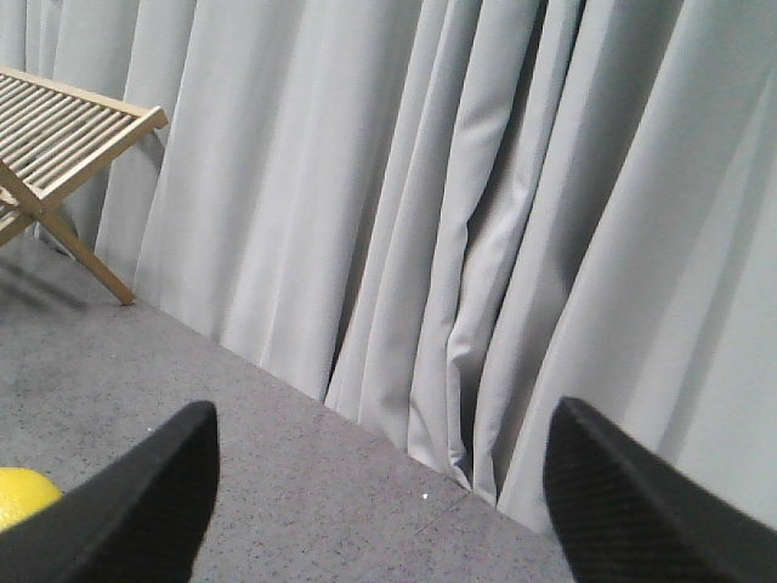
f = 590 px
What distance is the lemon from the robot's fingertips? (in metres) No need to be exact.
About 0.30 metres

